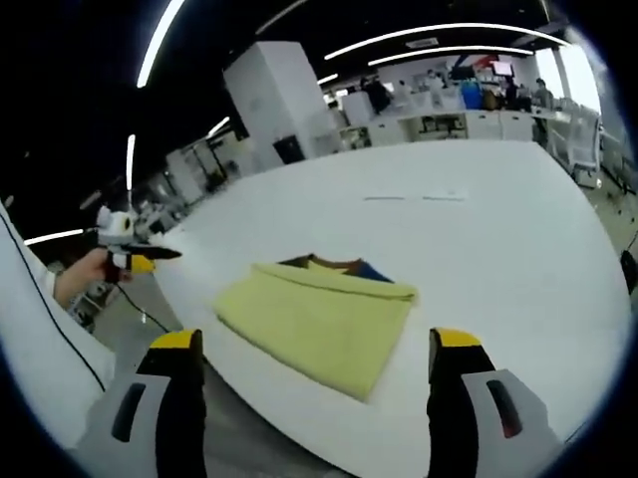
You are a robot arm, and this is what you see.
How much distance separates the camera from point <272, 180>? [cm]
128.0 cm.
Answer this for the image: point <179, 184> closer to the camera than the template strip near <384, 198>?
No.
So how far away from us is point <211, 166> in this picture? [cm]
644.9 cm.
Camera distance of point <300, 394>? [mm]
225 mm.
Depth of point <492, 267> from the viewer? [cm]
25.2 cm.
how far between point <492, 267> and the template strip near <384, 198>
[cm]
36.7 cm.
